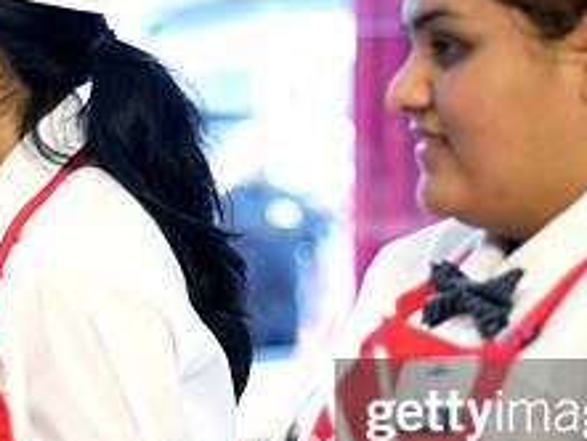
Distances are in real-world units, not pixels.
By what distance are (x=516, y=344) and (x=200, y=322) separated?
761 millimetres

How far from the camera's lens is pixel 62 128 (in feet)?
7.44

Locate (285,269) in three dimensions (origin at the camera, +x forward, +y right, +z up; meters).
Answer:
(6.65, -0.03, -0.18)

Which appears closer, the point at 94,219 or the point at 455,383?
the point at 455,383

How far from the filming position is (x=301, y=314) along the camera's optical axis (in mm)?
6671

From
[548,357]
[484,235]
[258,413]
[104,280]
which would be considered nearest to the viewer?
[548,357]

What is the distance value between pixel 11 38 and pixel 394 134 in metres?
3.64

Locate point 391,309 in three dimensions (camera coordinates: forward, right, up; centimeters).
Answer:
(174, 9, -8)

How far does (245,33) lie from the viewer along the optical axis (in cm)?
645

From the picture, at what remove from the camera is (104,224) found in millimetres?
2152

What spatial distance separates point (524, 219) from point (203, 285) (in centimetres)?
78

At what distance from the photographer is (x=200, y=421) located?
2.17 meters

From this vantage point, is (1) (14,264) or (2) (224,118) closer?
(1) (14,264)

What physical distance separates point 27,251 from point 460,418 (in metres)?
0.74

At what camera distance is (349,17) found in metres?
5.89

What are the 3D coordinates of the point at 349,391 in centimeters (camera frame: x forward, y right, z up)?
(165, 5, -15)

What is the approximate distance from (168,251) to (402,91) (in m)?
0.71

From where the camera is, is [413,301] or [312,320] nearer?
[413,301]

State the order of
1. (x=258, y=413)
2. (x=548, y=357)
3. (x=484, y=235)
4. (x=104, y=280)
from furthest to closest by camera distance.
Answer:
(x=258, y=413), (x=104, y=280), (x=484, y=235), (x=548, y=357)

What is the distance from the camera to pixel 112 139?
7.38 feet

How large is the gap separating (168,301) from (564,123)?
725 millimetres

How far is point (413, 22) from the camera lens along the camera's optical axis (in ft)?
5.16

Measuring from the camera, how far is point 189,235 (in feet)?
7.49
